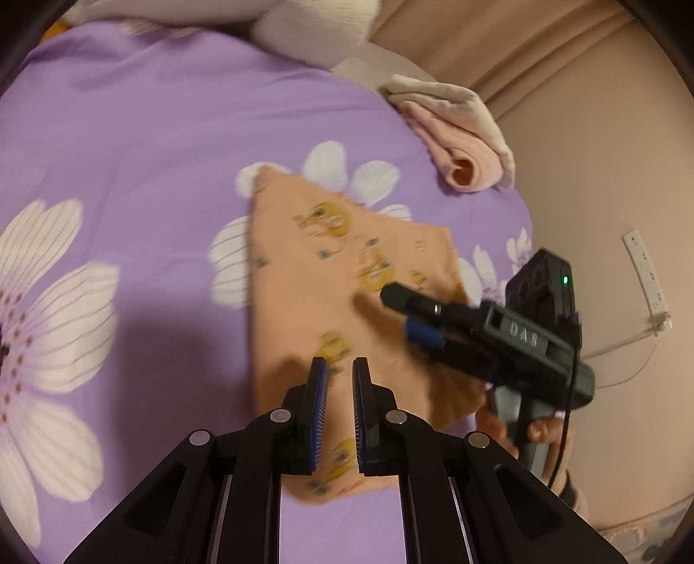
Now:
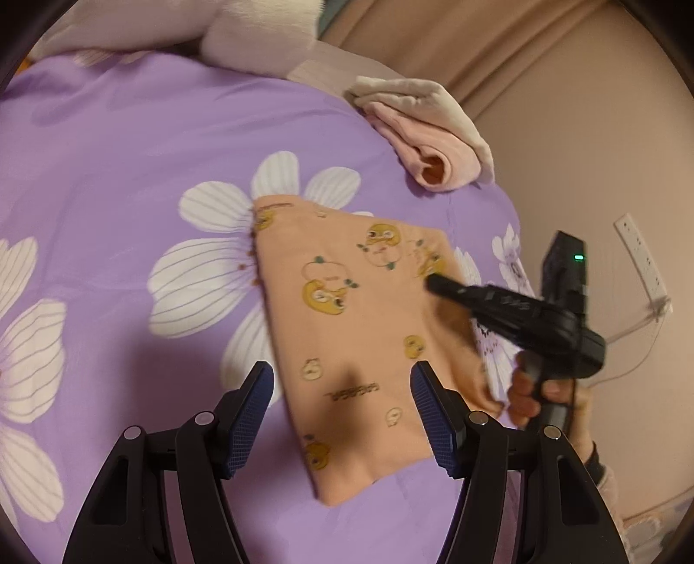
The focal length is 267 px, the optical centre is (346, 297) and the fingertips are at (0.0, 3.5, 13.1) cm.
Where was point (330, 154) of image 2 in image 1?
[373, 148]
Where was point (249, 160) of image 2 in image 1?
[300, 147]
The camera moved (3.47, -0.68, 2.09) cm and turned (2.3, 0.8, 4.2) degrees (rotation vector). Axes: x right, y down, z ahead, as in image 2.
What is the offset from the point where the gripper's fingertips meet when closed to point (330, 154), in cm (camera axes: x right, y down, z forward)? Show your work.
Same point in image 1: (373, 148)
Lens distortion: too large to triangulate
Depth: about 29.4 cm
Right of the camera: about -2.0 cm
Down from the camera: about -17.6 cm
Offset = (right, down, depth) - fingertips = (-2.0, -17.6, 29.4) - (0.0, 3.5, 13.1) = (-2.0, -21.1, 16.3) cm
If I closed now, would that point be between the fingertips? no
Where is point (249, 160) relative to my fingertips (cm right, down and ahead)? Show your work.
Same point in image 1: (300, 147)
Lens distortion: too large to triangulate
Depth: about 23.8 cm
Right of the camera: about -10.1 cm
Down from the camera: about -14.2 cm
Offset = (right, down, depth) - fingertips = (-10.1, -14.2, 23.8) - (0.0, 3.5, 13.1) = (-10.1, -17.7, 10.7) cm
If I closed now, would that point be between the fingertips? no
